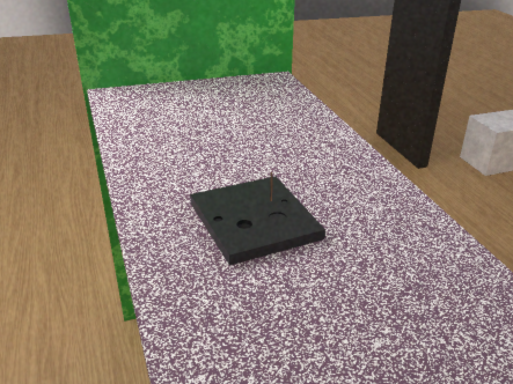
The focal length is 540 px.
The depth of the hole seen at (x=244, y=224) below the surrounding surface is 0.3 in.
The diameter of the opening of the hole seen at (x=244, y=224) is 1.1 in.
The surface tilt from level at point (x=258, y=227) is 1°.
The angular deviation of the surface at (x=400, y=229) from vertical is 90°.
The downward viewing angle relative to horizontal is 32°.
